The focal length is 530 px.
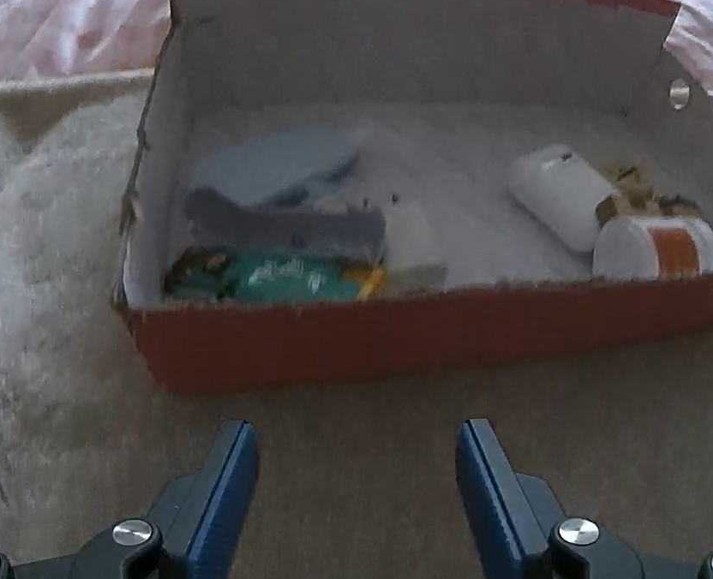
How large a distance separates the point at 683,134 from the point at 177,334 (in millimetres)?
288

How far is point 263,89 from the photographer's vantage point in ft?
0.849

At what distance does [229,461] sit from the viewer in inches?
4.02

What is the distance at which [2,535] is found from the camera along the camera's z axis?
0.421 ft

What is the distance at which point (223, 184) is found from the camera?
0.734ft

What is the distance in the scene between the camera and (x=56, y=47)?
1.009ft

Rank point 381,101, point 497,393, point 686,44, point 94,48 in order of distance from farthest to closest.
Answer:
1. point 686,44
2. point 94,48
3. point 381,101
4. point 497,393

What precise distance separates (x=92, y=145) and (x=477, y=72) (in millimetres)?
211

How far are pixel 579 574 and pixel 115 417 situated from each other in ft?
0.488

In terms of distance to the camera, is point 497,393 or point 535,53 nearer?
point 497,393

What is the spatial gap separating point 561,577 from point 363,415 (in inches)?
4.12

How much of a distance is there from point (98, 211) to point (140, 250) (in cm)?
8.6

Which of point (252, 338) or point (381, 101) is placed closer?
point (252, 338)

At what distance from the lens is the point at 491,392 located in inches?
7.01

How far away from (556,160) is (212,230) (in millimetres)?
152

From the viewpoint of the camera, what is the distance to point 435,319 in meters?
0.149

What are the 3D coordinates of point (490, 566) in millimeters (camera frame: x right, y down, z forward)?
(24, 49, 82)

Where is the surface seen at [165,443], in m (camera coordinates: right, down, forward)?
(-0.062, 0.050, 0.158)

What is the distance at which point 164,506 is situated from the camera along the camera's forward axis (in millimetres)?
86

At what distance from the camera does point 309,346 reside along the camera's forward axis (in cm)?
15.3

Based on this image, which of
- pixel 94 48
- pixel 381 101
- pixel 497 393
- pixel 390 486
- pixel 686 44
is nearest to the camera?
pixel 390 486

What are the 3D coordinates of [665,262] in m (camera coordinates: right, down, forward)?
(0.112, -0.010, 0.168)

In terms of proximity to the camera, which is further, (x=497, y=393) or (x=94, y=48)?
(x=94, y=48)
